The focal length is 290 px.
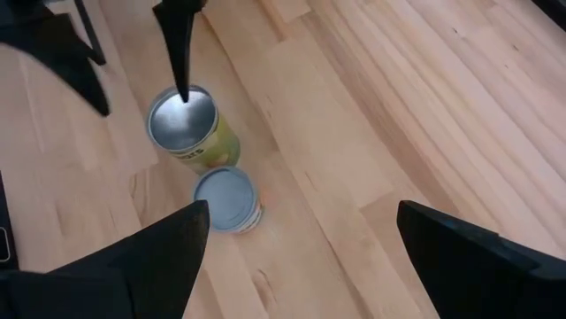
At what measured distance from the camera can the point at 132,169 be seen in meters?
0.356

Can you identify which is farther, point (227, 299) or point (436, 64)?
point (436, 64)

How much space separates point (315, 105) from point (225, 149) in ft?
0.437

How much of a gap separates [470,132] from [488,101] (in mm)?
48

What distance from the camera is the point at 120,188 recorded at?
1.147 ft

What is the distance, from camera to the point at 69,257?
330mm

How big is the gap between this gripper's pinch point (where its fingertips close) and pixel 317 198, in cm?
21.9

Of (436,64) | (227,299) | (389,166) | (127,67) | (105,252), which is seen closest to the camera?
(105,252)

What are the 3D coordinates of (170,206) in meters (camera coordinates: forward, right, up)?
(0.337, -0.129, -0.052)

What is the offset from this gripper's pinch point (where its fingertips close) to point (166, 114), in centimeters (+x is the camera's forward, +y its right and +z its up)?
(15.8, -11.6, 6.2)

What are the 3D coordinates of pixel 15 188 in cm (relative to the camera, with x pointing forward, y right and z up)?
(36.4, -33.8, -3.3)

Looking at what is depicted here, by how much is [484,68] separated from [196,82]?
367 mm

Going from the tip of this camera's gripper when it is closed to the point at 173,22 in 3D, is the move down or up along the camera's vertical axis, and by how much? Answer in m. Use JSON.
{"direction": "up", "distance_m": 0.108}

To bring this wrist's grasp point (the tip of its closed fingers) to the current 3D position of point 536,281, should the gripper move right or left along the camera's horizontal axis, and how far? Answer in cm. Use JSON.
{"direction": "right", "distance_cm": 4.0}

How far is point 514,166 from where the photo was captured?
31.7 cm

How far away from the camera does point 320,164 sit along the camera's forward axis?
33.6cm

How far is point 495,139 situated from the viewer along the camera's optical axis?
1.075 feet

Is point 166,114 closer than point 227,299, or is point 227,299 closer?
point 166,114

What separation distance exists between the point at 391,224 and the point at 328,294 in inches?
3.90

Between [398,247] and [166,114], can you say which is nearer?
[166,114]

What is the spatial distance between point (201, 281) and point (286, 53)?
0.299 meters

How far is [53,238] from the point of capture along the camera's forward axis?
33.8 centimetres

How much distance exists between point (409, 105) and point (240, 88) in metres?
0.212

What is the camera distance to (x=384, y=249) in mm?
303

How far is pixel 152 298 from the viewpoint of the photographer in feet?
0.222

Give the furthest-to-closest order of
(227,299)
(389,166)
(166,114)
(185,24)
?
(389,166)
(227,299)
(166,114)
(185,24)

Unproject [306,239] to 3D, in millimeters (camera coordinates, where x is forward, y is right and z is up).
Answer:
(312, 28, -84)
